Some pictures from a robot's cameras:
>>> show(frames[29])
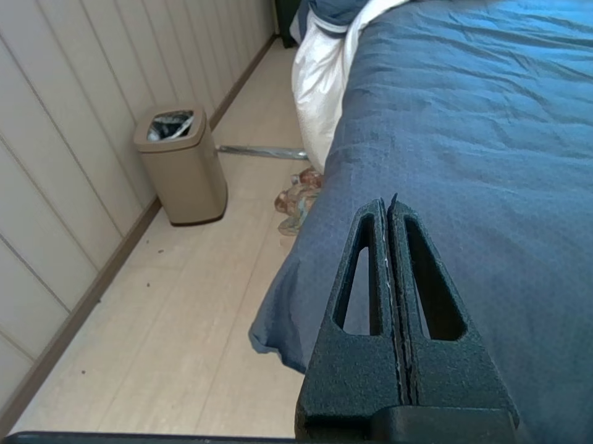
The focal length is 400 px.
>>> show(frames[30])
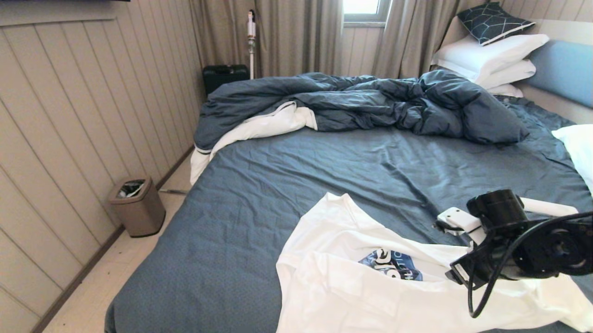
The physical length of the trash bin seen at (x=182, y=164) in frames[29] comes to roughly 0.326 m.
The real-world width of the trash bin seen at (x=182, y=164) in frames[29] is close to 0.180 m.
